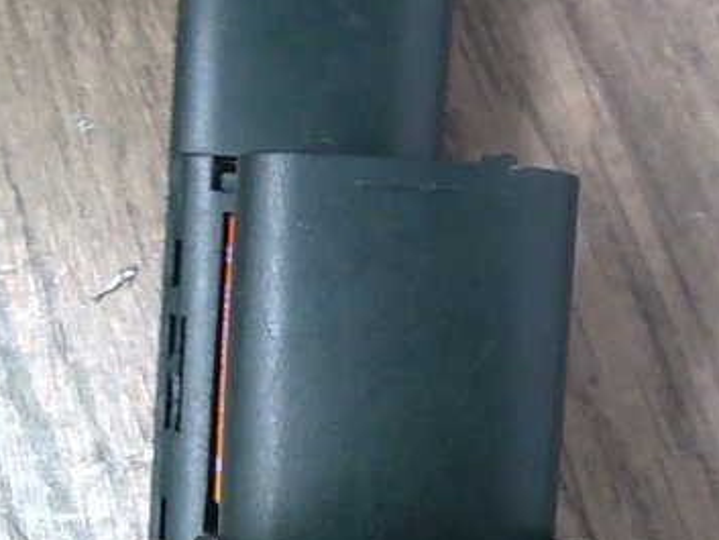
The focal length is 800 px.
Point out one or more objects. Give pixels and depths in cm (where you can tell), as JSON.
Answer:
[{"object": "batteries", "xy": [214, 369]}, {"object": "small black cover", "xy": [394, 430], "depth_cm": 8.6}]

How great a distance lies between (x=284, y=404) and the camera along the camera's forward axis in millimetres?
87

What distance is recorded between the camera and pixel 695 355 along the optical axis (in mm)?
122

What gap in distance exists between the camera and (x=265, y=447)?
0.087 meters

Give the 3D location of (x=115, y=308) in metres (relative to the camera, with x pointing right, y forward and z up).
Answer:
(-0.042, 0.140, -0.007)

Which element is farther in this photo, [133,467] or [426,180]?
[133,467]

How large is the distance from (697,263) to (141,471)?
0.321 feet

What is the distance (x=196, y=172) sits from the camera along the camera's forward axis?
113mm

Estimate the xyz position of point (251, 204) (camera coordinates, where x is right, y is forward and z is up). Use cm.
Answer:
(-1.2, 9.0, 0.7)

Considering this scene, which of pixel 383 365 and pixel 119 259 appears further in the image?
pixel 119 259

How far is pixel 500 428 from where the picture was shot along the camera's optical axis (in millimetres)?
85

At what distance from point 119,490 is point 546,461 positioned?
7.9 cm

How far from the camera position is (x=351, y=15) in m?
0.112

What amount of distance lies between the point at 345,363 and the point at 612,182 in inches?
2.58

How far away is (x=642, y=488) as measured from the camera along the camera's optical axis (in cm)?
12.0

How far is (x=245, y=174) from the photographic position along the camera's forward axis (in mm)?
92

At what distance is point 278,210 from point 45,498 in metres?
0.079

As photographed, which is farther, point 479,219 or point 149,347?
point 149,347
